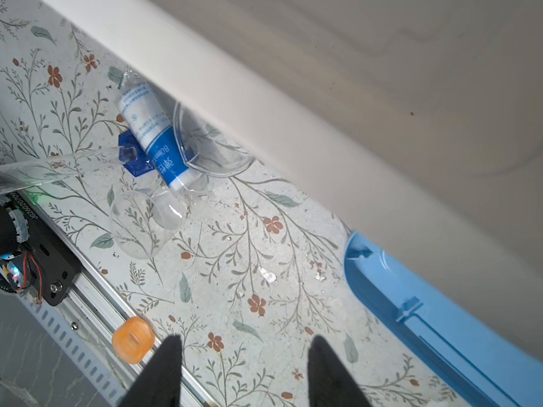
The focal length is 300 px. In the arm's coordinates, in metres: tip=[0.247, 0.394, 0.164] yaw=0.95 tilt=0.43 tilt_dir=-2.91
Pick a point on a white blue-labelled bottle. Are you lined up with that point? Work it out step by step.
White blue-labelled bottle: at (138, 102)
Going straight down, the gripper lands at: (304, 215)
Offset right in the image ≈ -0.128 m
Offset up in the image ≈ 0.082 m
Image right, in the arm's axes = (cos(yaw), sin(yaw)) = (cos(0.95), sin(0.95)) = (0.582, 0.813)
Image up, in the arm's axes = (-sin(yaw), cos(yaw)) = (-0.813, 0.582)
Move = offset right × image right + offset up × image up = -0.128 × (0.582, 0.813) + 0.082 × (-0.813, 0.582) = (-0.141, -0.056) m
New position = tip + move = (0.247, 0.394) + (-0.141, -0.056) = (0.106, 0.338) m
Distance to move = √((-0.141)² + (-0.056)²) = 0.152 m
Lined up (within 0.02 m)? 0.152 ≥ 0.02, so no
